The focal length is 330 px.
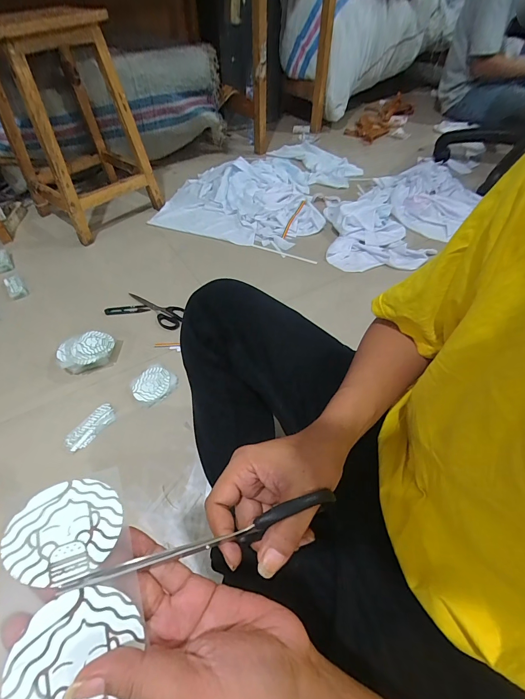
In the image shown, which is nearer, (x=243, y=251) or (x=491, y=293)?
(x=491, y=293)

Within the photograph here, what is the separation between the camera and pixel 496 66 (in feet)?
5.23

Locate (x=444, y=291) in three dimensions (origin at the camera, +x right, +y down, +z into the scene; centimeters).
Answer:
(17.9, -5.5, 34.3)

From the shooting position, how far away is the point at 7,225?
105.2 centimetres

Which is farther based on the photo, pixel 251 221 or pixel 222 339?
pixel 251 221

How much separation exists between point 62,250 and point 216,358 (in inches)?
36.57

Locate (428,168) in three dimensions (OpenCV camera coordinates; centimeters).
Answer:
(60.0, -65.5, 129.0)

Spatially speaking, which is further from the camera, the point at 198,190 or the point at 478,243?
the point at 198,190

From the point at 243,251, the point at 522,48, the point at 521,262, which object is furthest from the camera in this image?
the point at 522,48

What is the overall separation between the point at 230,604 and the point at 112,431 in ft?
1.68

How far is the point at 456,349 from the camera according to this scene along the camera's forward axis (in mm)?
305

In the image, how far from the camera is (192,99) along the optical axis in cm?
119.8

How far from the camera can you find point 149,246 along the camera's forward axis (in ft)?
3.54

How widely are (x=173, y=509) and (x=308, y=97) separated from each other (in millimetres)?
1678

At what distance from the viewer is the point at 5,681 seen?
5.96 inches

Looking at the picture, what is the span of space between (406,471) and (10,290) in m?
1.02

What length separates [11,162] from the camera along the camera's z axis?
3.527 ft

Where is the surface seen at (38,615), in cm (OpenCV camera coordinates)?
(-12.3, 14.7, 17.0)

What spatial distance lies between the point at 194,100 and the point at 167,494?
129.1cm

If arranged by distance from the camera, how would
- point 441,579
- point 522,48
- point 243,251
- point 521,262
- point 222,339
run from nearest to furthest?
point 521,262
point 441,579
point 222,339
point 243,251
point 522,48

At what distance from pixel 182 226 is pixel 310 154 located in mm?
672

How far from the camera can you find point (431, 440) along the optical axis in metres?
0.34

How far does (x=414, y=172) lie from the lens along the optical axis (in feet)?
4.25
